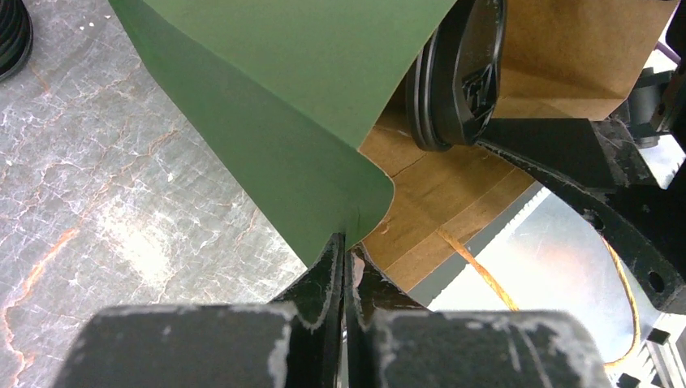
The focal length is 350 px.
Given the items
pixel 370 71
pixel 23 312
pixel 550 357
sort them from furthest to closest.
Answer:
pixel 23 312 → pixel 370 71 → pixel 550 357

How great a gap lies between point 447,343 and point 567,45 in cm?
23.2

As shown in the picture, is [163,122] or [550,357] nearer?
[550,357]

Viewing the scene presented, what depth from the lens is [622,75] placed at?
0.19m

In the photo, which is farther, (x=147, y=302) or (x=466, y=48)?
(x=147, y=302)

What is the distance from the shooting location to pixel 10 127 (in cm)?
26.1

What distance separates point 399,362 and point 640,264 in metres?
0.15

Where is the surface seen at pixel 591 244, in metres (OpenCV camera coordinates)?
(0.404, 0.083, 0.559)

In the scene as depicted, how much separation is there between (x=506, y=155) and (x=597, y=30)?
8.9 cm

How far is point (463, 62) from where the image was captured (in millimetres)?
147

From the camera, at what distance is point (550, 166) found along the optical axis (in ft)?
0.53

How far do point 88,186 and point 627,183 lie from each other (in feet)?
1.16

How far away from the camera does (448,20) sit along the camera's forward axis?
0.14 meters

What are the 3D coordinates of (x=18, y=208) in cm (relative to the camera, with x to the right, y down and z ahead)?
(-24.3, 1.1, 26.4)

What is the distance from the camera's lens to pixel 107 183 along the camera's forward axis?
11.29 inches

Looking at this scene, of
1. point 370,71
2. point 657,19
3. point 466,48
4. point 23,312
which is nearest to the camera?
point 370,71

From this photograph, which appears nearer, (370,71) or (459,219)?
(370,71)

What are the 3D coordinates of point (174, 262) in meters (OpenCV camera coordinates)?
(-0.148, 0.060, 0.309)

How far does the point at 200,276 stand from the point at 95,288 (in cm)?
8.0

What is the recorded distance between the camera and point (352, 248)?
121 mm

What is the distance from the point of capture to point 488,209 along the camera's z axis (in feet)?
0.60

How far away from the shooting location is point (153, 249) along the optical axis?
0.30 metres

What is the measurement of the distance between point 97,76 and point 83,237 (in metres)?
0.13
